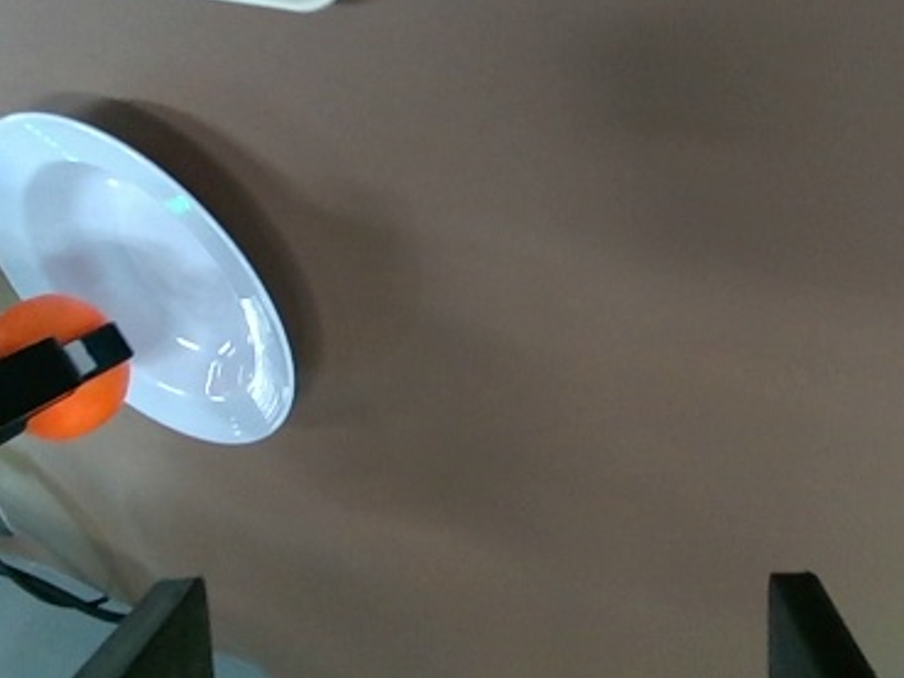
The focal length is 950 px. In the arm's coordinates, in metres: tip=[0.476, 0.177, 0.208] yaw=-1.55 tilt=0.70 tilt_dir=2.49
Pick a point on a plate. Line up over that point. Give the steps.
Plate: pixel (84, 216)
Going straight down, the gripper lands at: (806, 84)
Error right in the picture ≈ -0.376 m
Error up in the picture ≈ -0.156 m
Picture right, in the arm's axes = (cos(yaw), sin(yaw)) = (cos(-1.55), sin(-1.55)) = (0.021, -1.000)
Picture up, in the arm's axes = (-sin(yaw), cos(yaw)) = (1.000, 0.021)
Move = error right × picture right + error up × picture up = -0.376 × (0.021, -1.000) + (-0.156) × (1.000, 0.021) = (-0.164, 0.373) m
New position = tip + move = (0.476, 0.177) + (-0.164, 0.373) = (0.312, 0.550) m
Distance to move = √((-0.164)² + 0.373²) = 0.407 m
Lined up already (within 0.02 m)? 0.407 ≥ 0.02, so no
